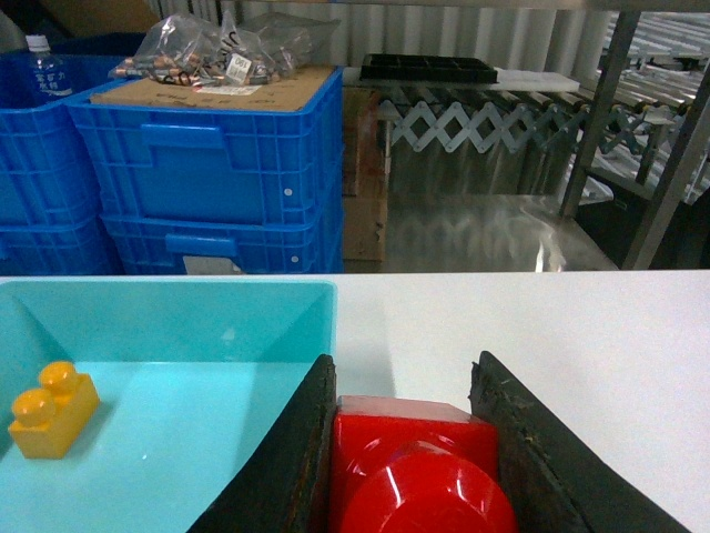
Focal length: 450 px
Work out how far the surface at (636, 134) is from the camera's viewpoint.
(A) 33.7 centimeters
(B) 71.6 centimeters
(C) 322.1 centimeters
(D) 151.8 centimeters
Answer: D
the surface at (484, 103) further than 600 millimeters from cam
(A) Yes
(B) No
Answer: A
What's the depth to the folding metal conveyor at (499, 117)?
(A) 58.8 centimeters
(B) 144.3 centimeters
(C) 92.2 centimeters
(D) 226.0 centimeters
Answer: B
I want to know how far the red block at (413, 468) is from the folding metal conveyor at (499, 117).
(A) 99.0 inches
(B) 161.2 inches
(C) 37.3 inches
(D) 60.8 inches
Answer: D
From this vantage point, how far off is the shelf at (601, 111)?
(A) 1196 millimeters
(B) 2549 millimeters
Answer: A
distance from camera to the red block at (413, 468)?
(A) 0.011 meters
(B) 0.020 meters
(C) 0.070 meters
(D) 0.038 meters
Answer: C
